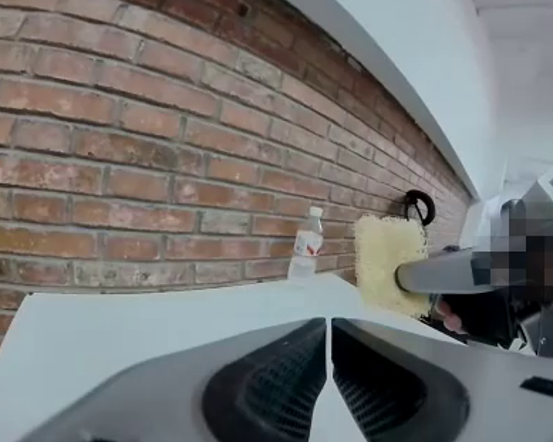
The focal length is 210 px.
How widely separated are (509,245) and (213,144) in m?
0.478

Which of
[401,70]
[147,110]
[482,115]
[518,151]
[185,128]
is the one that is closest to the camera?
[147,110]

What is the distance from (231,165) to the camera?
46.4 cm

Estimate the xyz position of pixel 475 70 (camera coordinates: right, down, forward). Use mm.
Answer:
(1327, -1086, 894)

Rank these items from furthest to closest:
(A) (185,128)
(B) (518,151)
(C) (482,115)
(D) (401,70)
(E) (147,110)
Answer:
1. (B) (518,151)
2. (C) (482,115)
3. (D) (401,70)
4. (A) (185,128)
5. (E) (147,110)

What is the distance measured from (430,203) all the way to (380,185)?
230mm

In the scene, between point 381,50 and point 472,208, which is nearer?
point 381,50

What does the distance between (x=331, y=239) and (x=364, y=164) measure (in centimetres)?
29.5

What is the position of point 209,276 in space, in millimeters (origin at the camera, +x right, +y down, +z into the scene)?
(-157, 128, 500)

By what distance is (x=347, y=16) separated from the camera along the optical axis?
34.7cm

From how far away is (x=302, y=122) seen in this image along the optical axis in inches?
20.70

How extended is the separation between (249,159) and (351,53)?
420 mm

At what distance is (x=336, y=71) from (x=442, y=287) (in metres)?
0.636

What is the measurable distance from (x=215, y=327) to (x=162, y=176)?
0.294 meters

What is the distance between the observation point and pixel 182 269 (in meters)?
0.463

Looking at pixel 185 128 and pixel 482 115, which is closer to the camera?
pixel 185 128

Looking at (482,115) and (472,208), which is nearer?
(482,115)

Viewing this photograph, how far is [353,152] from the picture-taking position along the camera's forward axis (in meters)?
0.656

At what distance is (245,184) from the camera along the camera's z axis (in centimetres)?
49.2

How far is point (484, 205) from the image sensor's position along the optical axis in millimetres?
2040

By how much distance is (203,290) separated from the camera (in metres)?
0.496

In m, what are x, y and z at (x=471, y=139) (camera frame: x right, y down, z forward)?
(1.338, -0.585, 1.059)

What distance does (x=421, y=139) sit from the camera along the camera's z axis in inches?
35.66
